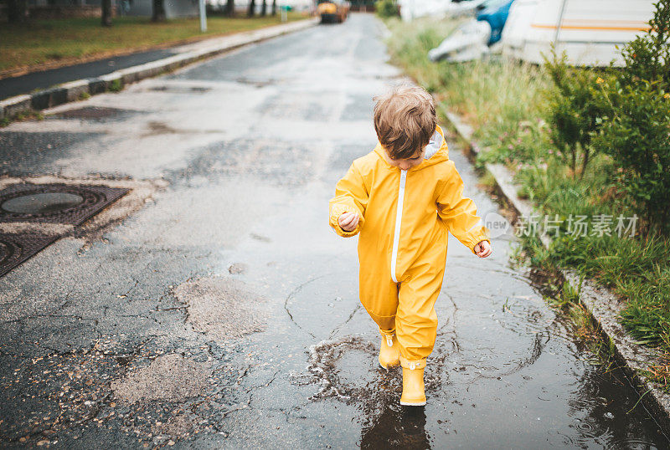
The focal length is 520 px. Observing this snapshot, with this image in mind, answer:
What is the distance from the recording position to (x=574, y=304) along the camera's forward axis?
3.13 m

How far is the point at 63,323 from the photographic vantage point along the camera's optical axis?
2.88 metres

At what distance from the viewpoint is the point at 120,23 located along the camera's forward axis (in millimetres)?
24203

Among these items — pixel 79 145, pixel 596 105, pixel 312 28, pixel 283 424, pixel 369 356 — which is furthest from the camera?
pixel 312 28

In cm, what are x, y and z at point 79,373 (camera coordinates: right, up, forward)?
(-122, -71, 248)

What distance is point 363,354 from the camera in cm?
273

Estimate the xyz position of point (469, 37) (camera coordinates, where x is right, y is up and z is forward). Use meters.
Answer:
(2.54, 3.55, 9.80)

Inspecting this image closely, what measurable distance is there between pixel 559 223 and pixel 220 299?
2.52 m

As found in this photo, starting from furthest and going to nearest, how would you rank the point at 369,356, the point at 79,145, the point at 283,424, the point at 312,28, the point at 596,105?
the point at 312,28 > the point at 79,145 > the point at 596,105 > the point at 369,356 > the point at 283,424

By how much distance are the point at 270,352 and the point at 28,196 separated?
3.13 metres

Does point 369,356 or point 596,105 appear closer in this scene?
point 369,356

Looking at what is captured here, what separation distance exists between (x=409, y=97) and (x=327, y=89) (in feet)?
30.3

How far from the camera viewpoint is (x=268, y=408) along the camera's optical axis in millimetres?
2332

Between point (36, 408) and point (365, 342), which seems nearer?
point (36, 408)

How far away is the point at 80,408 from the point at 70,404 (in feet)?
0.19

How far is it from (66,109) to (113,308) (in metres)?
6.33

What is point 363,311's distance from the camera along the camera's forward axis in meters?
3.15

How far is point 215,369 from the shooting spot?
8.45ft

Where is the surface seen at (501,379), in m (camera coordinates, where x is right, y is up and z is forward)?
(0.83, -0.77, 2.58)

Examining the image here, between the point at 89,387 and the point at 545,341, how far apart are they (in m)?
2.37

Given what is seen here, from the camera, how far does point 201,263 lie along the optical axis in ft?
12.0

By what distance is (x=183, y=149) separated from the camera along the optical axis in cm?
636
